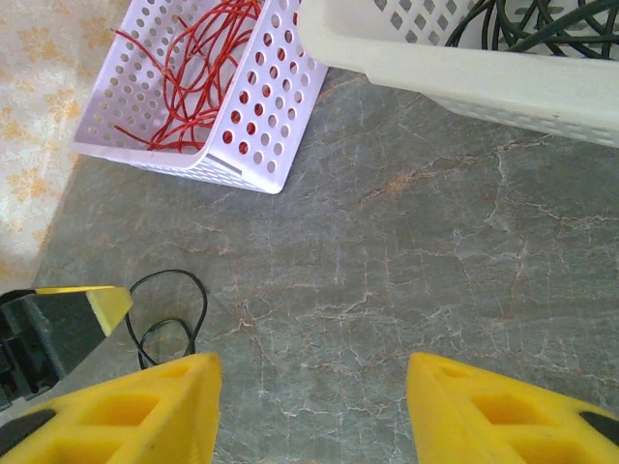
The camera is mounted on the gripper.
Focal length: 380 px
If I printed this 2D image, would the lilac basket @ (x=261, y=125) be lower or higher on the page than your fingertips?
Higher
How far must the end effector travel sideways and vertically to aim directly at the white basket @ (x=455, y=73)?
Right: 4.4 cm and up: 6.5 cm
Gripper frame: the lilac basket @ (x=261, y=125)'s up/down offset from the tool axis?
Up: 2.2 cm
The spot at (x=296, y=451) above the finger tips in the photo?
No
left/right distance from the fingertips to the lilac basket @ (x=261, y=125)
Left: 3.7 cm
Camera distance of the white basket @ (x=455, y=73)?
About 11.9 cm
